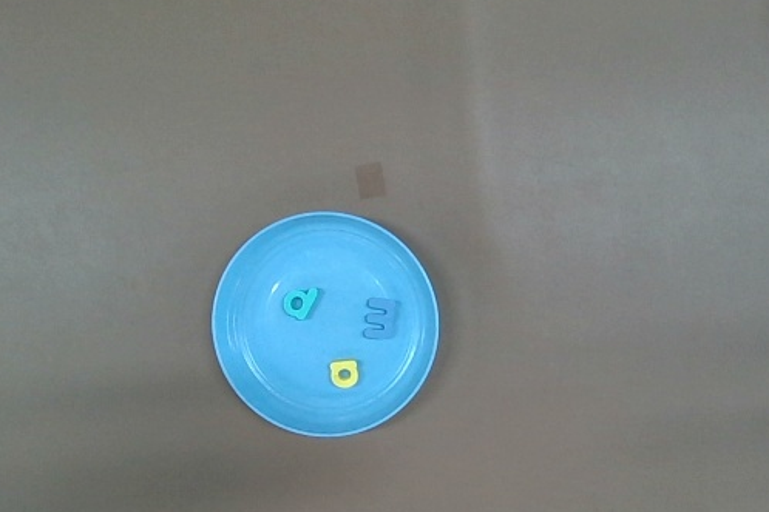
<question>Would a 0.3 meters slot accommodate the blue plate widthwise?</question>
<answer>Yep</answer>
